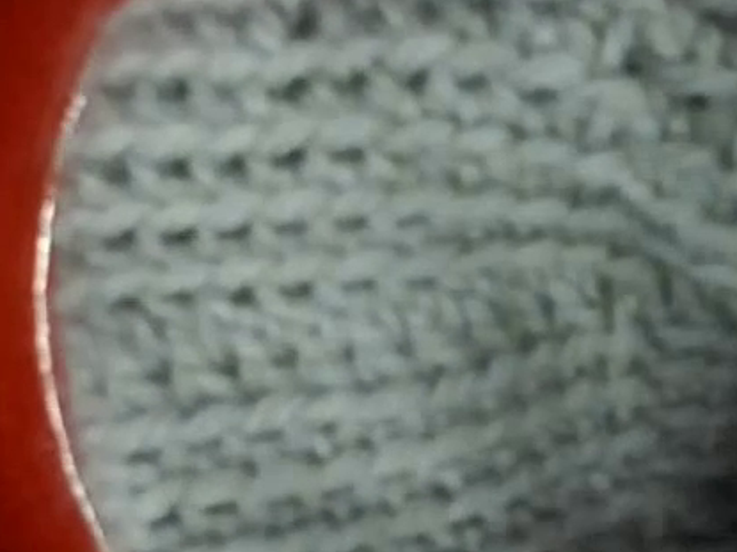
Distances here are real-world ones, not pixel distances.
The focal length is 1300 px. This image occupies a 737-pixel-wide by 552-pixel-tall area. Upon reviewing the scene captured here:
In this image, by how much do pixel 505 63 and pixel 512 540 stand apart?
55 millimetres

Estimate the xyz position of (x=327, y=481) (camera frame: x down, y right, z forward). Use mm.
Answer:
(24, -5, 153)

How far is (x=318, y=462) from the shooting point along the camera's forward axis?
152 mm

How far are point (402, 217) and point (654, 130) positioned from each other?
0.029m

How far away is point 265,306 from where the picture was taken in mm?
150

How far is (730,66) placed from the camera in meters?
0.131

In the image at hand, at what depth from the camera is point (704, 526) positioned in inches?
5.81

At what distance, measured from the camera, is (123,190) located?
152 mm

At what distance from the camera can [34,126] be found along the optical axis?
17.9cm

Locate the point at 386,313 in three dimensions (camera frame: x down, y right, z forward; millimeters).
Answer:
(4, 2, 148)

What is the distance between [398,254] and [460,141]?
0.049 feet

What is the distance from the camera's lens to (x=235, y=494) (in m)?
0.155

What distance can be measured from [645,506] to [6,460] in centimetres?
8.9

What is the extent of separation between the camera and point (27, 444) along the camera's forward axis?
187 mm

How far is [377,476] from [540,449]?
0.063 ft

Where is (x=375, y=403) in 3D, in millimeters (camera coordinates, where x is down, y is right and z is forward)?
(15, 1, 150)

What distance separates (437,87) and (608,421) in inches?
1.66

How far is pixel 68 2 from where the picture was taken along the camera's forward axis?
6.90 inches
